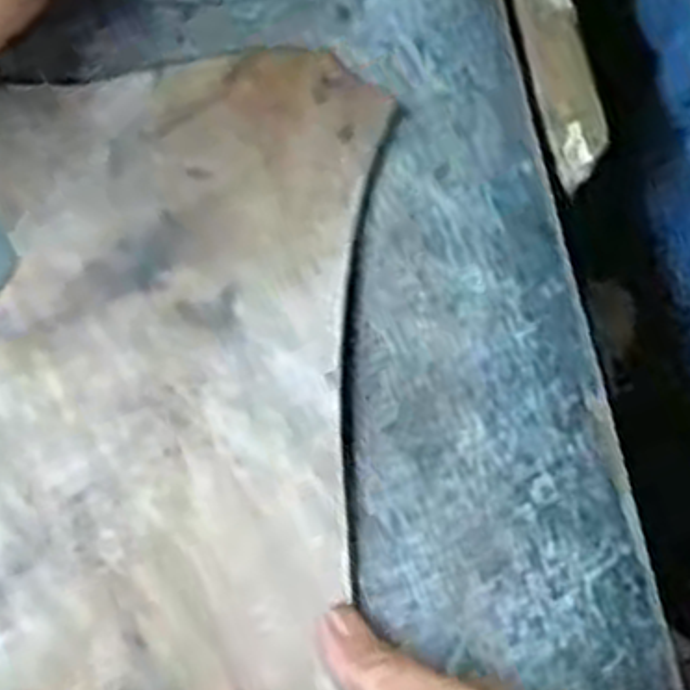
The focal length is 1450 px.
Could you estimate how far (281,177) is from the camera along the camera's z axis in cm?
43.2

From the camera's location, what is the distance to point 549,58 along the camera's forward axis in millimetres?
446

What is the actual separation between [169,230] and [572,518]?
0.474 ft

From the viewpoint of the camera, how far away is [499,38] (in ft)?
1.455

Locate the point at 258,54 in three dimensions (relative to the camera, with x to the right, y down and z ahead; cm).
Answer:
(-2.6, -8.7, 43.4)

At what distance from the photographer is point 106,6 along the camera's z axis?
1.454 feet

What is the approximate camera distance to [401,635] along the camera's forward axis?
0.412 meters

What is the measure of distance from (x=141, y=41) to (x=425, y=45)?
86mm

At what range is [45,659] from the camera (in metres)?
0.406

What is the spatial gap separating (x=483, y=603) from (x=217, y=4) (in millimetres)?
197

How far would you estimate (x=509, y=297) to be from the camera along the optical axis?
42.8 centimetres

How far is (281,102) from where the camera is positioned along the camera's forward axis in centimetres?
43.6

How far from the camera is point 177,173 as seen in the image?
1.418ft

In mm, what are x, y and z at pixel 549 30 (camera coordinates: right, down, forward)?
(62, -96, 447)

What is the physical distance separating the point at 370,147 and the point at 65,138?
0.297 ft

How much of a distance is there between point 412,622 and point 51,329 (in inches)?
5.36

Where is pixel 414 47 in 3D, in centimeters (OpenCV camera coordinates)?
(2.1, -9.0, 44.4)

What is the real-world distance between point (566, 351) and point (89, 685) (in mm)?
167
